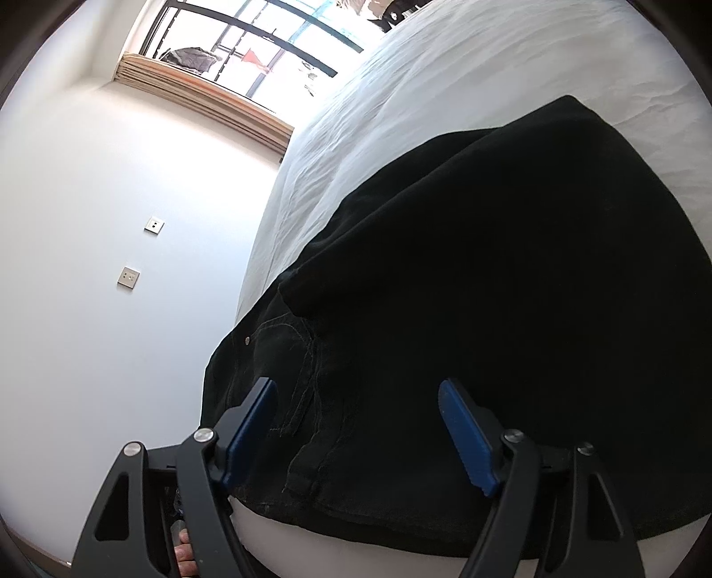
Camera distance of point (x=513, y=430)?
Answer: 7.2 cm
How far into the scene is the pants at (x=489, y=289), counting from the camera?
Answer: 12.1 cm
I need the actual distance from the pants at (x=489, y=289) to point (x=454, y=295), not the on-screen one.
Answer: 1.9 cm
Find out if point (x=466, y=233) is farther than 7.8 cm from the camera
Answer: Yes
